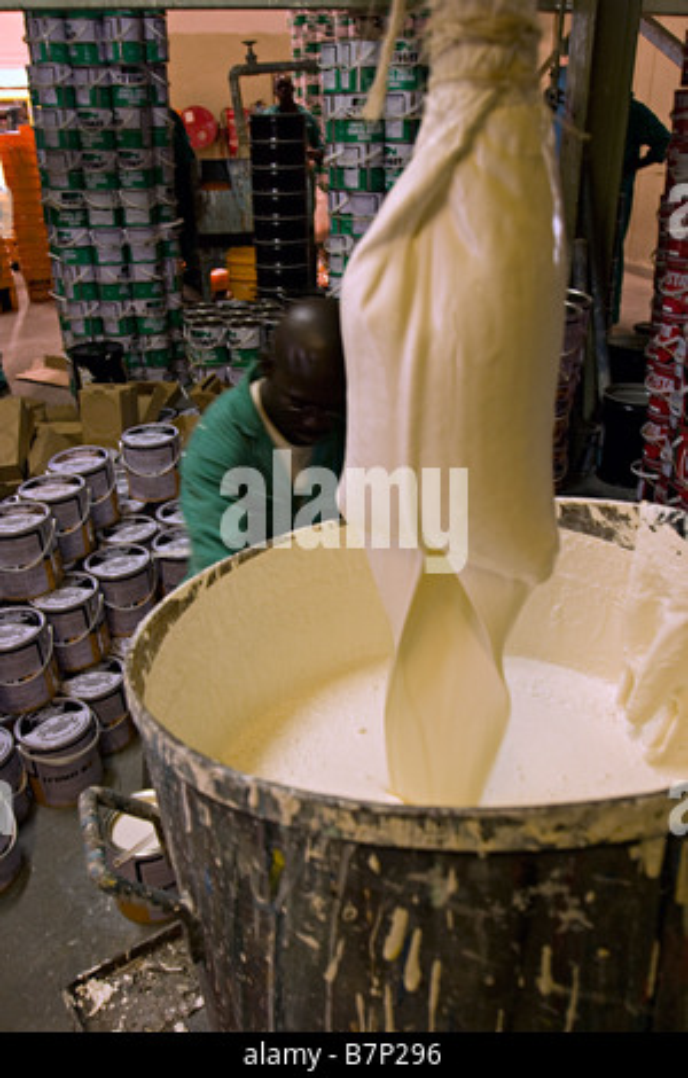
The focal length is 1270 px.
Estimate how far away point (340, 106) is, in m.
4.06
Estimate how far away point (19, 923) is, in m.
2.58
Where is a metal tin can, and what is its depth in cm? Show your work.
Position in the image: (60, 751)
Opposite edges: (58, 698), (60, 806)
Apparent span = √((60 - 58)² + (806 - 698)²) = 108 px
Actual span ≈ 23.6 cm
Depth = focal length × actual span / apparent span = 1270 × 23.6 / 108 = 277.5 cm
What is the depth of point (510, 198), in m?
1.45
